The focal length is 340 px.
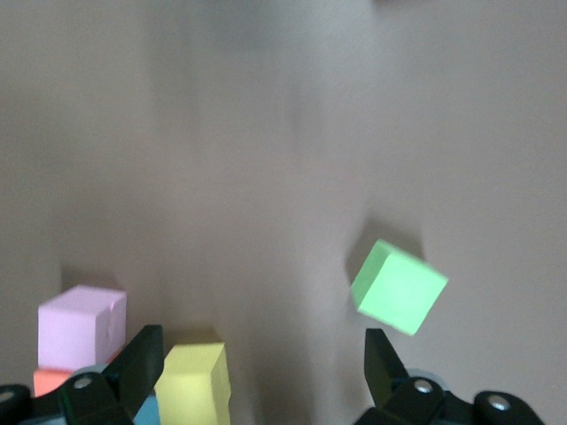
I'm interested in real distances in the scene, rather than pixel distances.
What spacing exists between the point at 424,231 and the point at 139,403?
0.311 metres

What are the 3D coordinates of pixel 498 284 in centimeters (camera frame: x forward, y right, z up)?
(36.2, 22.6, -7.3)

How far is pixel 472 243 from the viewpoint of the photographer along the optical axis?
358 millimetres

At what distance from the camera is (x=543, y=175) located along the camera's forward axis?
34.5 cm

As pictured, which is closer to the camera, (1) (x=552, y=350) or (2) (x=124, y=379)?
(2) (x=124, y=379)

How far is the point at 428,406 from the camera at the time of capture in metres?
0.095

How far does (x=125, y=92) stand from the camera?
35.5 cm

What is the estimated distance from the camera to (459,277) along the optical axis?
1.193ft

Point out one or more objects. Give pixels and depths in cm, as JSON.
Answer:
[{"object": "green block", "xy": [400, 288], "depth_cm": 30.7}, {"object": "yellow block", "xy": [194, 384], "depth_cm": 33.0}]

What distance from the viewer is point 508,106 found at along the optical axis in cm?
33.7

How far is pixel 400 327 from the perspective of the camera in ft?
1.029

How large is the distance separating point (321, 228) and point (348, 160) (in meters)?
0.076

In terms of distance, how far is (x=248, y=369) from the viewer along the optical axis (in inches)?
15.38

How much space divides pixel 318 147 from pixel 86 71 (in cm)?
25.4

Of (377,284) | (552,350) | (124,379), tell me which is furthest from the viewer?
(552,350)

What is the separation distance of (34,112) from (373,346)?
1.349 ft

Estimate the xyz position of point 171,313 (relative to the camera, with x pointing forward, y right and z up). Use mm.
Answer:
(386, -130, -110)

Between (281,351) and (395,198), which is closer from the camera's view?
(395,198)
